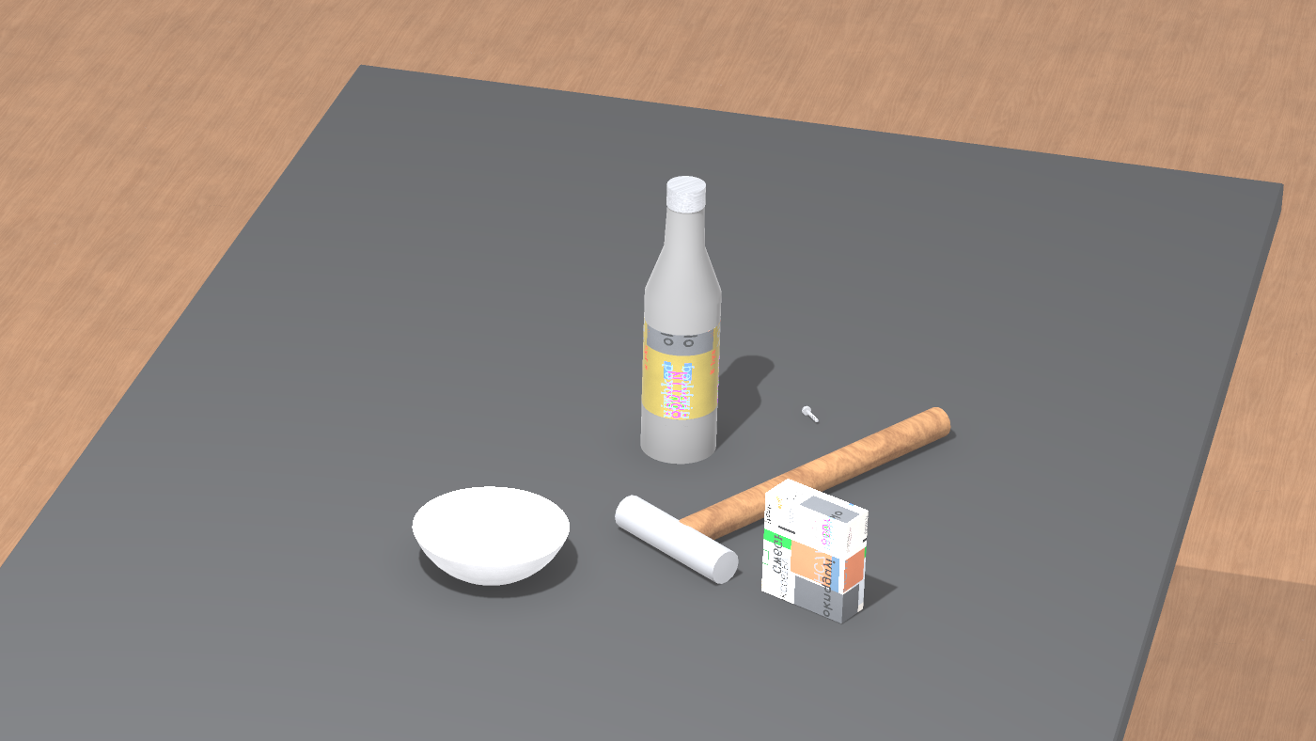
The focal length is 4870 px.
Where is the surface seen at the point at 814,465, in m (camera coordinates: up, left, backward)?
(-0.074, -0.122, -3.793)

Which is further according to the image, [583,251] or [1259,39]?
[1259,39]

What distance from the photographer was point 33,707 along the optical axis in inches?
138.08

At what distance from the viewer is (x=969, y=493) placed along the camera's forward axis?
12.506 feet

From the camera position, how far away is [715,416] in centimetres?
384.5

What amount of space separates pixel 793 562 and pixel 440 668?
281 mm

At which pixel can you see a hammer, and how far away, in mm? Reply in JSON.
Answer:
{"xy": [750, 503], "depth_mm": 3745}

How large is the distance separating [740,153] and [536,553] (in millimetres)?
731

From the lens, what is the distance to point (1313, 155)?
6.315m

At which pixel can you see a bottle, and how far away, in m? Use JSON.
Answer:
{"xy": [681, 336], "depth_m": 3.786}

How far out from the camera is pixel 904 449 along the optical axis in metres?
3.847

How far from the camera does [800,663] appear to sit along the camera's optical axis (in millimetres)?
3586

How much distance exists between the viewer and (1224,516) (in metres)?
5.493

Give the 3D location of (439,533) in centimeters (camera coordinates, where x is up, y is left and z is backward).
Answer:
(-12.4, 16.6, -370.6)

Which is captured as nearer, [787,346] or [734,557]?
[734,557]

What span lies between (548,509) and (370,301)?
422mm

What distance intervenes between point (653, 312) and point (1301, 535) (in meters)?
1.837

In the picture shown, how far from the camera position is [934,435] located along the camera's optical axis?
3.867m

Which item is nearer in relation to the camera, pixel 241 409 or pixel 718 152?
pixel 241 409
